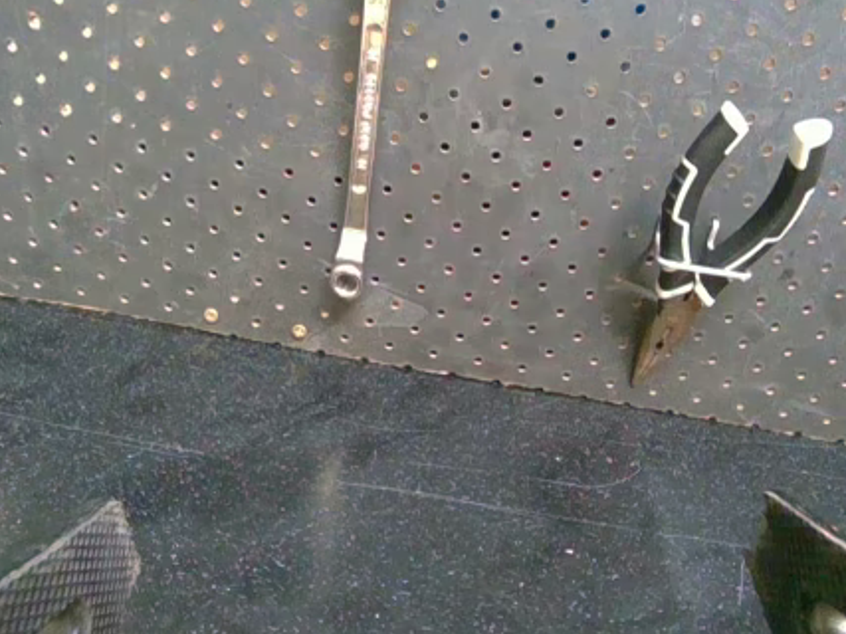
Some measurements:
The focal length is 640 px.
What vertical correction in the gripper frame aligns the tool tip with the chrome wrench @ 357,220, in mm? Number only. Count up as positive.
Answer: -39
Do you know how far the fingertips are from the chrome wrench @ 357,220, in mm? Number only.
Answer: 254
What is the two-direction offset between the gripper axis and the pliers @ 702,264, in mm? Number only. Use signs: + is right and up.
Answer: [117, -47]
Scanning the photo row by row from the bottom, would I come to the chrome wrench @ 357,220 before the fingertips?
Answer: no
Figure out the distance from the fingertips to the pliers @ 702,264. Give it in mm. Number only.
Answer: 251
